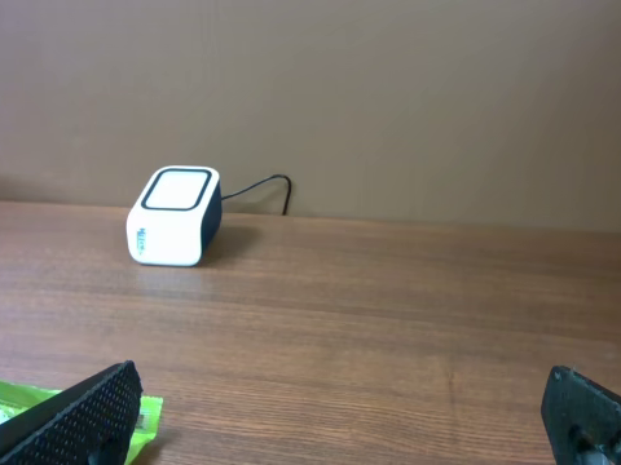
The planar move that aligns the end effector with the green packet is 9 inches left and 6 inches down.
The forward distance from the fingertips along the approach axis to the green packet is 5 inches.
